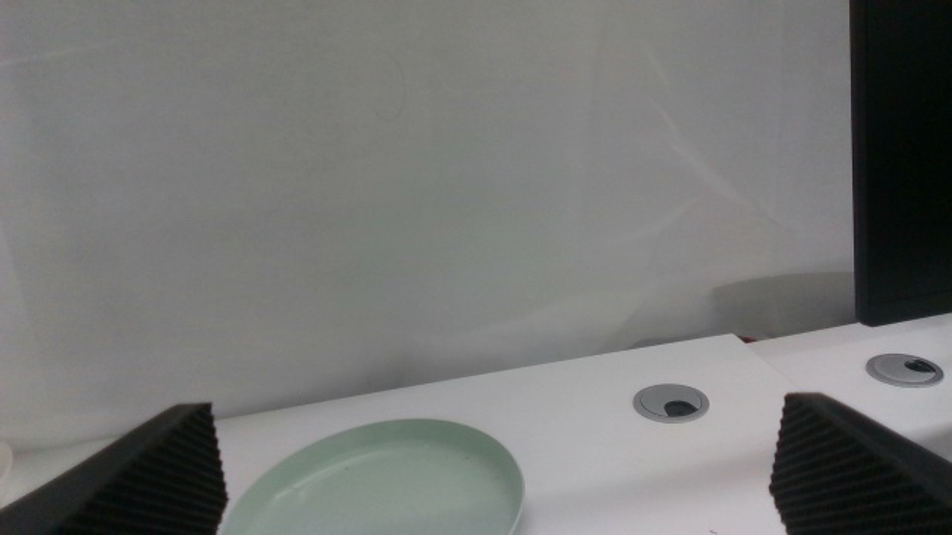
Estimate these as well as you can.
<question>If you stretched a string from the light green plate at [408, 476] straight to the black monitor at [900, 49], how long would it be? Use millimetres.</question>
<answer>402mm</answer>
